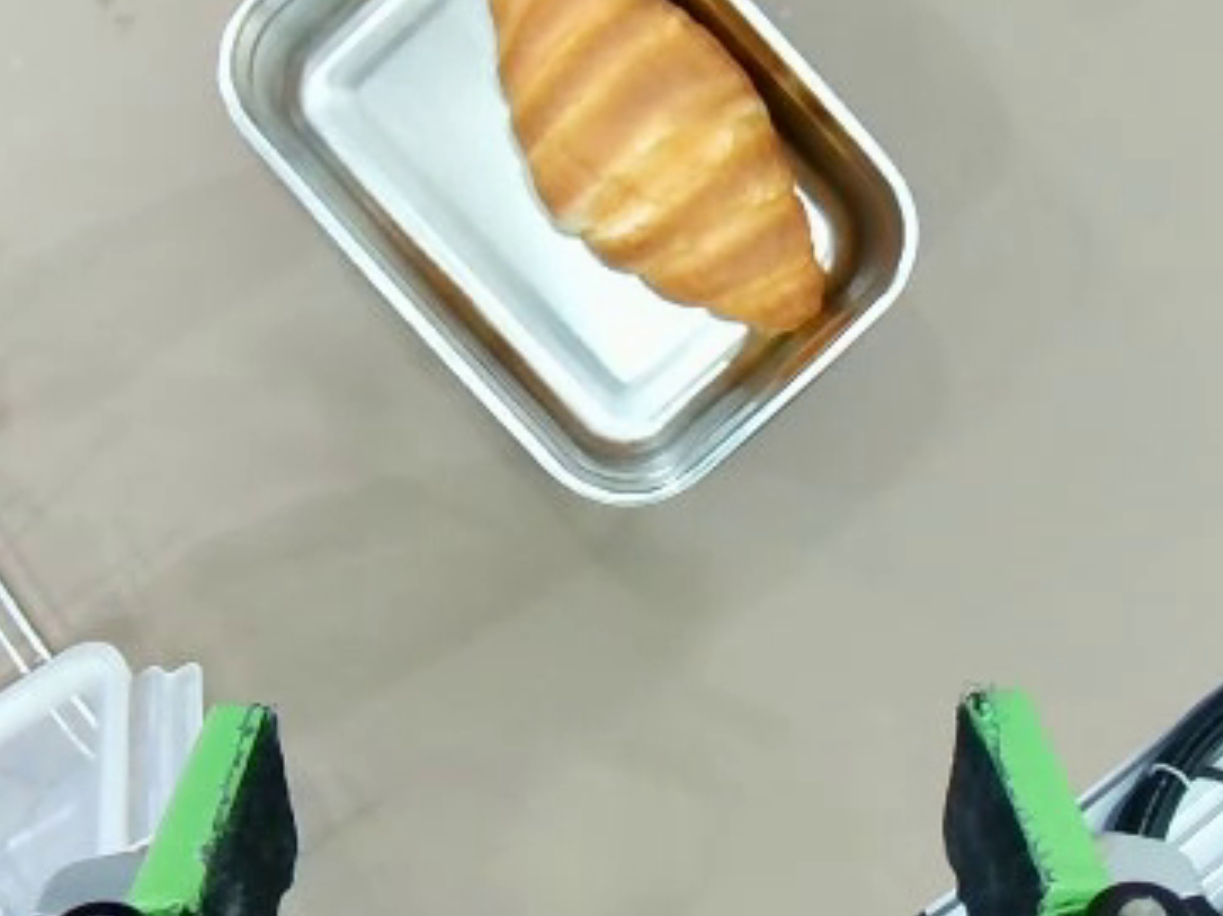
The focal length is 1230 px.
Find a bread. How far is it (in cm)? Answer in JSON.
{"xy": [660, 163], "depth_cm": 33.7}
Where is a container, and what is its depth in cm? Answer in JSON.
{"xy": [359, 55], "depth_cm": 37.8}
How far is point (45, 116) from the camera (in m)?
0.381
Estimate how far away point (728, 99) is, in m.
0.332
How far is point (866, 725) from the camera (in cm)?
39.7
